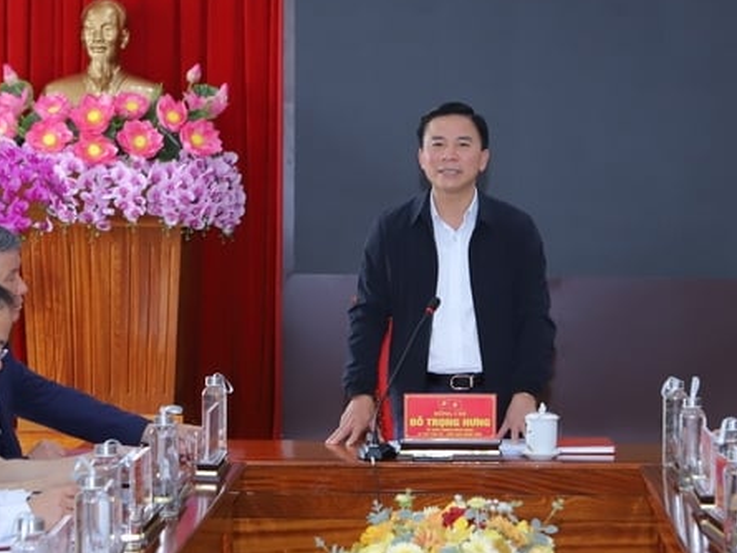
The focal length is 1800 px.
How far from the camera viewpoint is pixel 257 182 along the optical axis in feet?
22.2

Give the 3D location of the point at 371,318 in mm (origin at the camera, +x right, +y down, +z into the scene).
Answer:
(8, 104, 4429)

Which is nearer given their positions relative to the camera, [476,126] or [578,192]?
[476,126]

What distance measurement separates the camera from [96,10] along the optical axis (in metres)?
6.46

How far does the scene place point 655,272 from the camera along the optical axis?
642 centimetres

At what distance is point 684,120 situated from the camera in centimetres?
644

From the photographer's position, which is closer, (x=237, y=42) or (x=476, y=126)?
(x=476, y=126)

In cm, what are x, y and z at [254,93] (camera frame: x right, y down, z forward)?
(-42, -68, 672)

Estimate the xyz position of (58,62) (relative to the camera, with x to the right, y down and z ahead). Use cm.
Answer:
(-115, -79, 675)

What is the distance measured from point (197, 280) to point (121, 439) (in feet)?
7.73

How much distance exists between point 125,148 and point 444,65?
4.72 feet

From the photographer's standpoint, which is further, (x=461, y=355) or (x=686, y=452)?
(x=461, y=355)

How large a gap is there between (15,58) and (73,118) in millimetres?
1328

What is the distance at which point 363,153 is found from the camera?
648 cm

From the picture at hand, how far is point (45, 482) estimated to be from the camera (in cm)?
353

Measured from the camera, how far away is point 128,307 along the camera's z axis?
5572mm

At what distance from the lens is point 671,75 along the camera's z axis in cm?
644

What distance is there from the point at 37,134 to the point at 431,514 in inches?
110

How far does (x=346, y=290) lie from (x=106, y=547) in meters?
3.79

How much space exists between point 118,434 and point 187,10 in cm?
298

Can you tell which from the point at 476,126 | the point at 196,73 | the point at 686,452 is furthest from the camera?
the point at 196,73

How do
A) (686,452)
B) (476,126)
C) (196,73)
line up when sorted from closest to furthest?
1. (686,452)
2. (476,126)
3. (196,73)

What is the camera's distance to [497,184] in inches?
254
